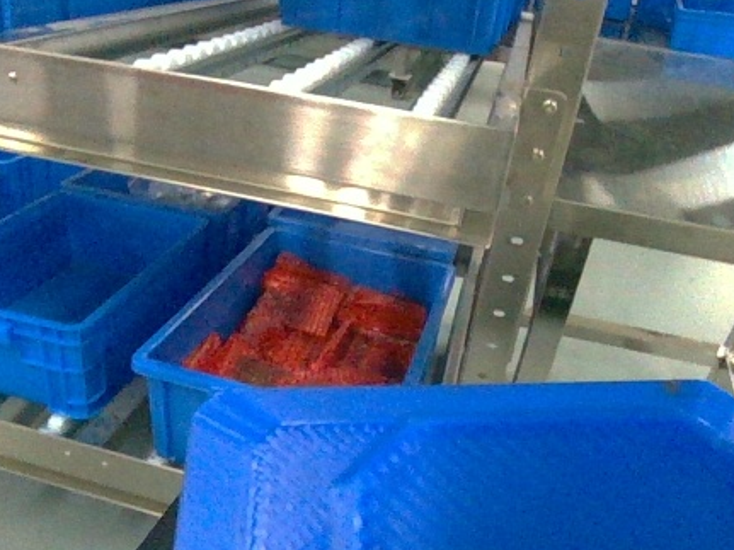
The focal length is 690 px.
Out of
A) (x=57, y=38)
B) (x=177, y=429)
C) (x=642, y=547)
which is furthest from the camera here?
(x=177, y=429)

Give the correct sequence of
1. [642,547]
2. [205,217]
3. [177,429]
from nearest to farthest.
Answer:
1. [642,547]
2. [177,429]
3. [205,217]

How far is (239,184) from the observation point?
0.606m

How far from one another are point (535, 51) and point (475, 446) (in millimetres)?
598

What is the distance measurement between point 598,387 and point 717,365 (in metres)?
1.585

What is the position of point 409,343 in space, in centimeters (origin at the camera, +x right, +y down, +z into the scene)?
(6.9, 11.2, 112.8)

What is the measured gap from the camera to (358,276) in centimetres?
122.7

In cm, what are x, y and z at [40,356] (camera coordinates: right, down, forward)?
(-45.1, 11.3, 93.7)

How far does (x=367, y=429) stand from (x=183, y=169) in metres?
0.570

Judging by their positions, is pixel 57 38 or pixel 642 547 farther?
pixel 57 38

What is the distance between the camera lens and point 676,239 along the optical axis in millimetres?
713

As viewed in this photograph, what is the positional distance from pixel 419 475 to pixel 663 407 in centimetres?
2.9

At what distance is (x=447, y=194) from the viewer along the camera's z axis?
56.2 cm

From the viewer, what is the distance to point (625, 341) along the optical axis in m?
1.498

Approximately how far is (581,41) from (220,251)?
87.8cm

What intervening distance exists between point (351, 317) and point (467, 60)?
1.444 feet

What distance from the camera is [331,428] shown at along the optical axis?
0.082 metres

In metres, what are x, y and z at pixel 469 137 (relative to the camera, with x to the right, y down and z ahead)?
(0.079, -0.107, 0.538)

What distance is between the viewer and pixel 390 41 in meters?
1.047

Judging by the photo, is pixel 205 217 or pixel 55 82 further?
pixel 205 217

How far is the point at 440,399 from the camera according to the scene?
8.2cm

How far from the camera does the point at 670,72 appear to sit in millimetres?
1123

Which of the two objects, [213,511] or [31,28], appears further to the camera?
[31,28]
